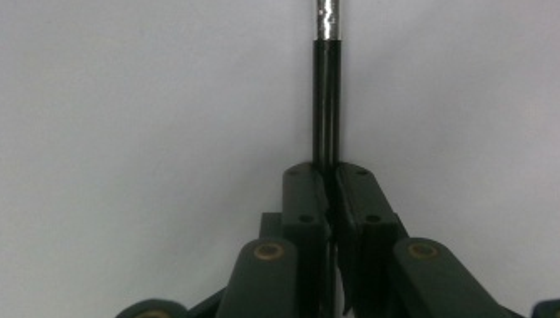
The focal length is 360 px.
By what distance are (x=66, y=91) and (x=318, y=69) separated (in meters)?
0.070

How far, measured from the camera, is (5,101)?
102mm

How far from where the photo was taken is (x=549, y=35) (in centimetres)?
9.9

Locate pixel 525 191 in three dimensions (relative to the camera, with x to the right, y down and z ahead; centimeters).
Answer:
(7.5, 1.0, 10.7)

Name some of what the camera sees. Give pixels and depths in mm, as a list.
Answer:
- slim brush [326, 71]: 97 mm

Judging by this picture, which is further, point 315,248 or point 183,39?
point 183,39

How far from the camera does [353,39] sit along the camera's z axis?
99 millimetres

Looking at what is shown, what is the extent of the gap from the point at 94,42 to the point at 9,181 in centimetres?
4.8

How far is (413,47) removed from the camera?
100mm

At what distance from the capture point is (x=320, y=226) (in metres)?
0.070

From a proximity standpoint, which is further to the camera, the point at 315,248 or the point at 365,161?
the point at 365,161

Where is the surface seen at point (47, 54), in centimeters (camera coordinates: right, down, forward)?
(-6.3, -2.8, 10.0)

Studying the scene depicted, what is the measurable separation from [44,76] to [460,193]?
0.123m

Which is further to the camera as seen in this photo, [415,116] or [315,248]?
[415,116]

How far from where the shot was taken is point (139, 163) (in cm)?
10.5

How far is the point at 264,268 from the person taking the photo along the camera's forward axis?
6.3 centimetres

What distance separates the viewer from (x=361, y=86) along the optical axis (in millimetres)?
101

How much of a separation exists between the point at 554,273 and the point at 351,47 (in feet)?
0.317
